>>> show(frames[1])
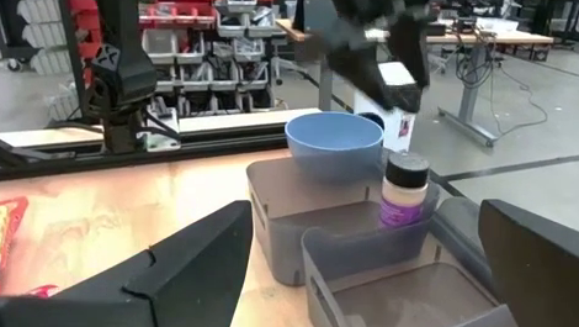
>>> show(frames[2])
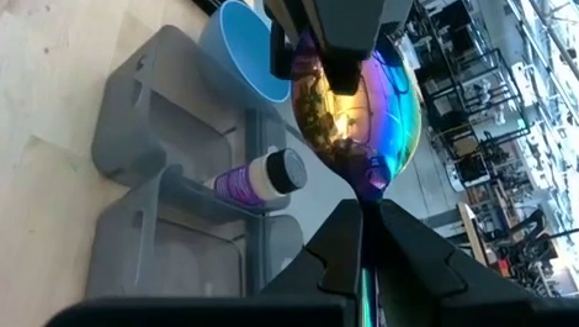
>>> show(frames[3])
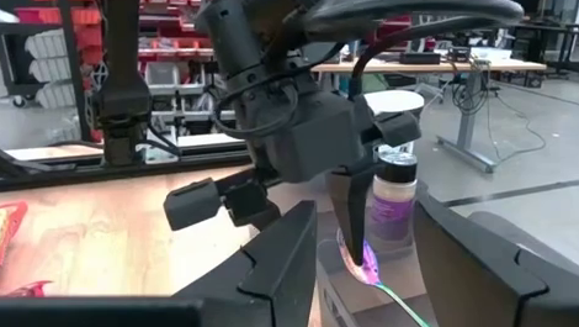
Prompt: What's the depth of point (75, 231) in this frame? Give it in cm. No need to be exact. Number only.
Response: 51

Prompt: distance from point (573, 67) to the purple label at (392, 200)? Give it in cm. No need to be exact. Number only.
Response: 655

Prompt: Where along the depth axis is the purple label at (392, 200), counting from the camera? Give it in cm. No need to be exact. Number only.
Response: 42

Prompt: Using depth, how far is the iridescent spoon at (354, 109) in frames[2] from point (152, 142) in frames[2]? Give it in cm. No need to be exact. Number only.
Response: 25

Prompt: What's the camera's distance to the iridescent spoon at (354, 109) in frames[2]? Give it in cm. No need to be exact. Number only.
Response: 10

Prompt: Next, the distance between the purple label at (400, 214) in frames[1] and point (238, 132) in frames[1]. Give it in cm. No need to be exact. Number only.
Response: 38

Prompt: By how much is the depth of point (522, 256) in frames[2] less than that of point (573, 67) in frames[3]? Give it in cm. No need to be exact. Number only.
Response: 277

